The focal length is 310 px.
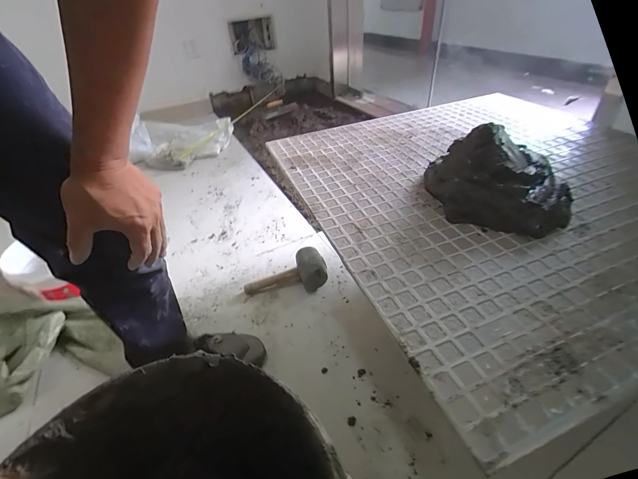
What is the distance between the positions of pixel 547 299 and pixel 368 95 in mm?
1959

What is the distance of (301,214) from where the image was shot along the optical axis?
1.15 metres

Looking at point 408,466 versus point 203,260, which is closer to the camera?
point 408,466

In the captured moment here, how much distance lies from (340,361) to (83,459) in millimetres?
485

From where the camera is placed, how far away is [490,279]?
42.1 cm

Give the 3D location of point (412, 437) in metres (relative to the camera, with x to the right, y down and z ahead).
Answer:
(0.174, 0.367, 0.581)

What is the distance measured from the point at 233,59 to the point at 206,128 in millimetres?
494

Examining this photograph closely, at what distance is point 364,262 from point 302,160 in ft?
1.20

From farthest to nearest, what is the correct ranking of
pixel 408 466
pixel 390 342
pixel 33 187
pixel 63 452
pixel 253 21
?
pixel 253 21 > pixel 390 342 > pixel 408 466 > pixel 33 187 > pixel 63 452

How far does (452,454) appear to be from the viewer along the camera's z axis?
55.4 centimetres

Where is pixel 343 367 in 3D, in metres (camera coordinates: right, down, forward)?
(0.055, 0.283, 0.693)

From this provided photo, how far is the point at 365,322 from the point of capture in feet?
2.56

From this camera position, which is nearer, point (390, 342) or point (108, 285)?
point (108, 285)

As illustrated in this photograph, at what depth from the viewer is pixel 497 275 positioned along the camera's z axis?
42.7cm

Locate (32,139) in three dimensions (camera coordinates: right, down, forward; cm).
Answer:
(-31.3, -10.9, 34.2)

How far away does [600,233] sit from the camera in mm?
466

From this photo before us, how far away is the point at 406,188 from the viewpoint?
0.61m

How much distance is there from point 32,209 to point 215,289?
1.924 ft

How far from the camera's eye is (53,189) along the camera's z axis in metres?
0.35

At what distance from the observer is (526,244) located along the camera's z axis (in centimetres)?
47.0

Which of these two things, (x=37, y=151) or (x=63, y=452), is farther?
(x=37, y=151)

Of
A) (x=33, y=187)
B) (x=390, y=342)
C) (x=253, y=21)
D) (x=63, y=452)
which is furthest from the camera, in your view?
(x=253, y=21)

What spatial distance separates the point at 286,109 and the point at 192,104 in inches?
25.95
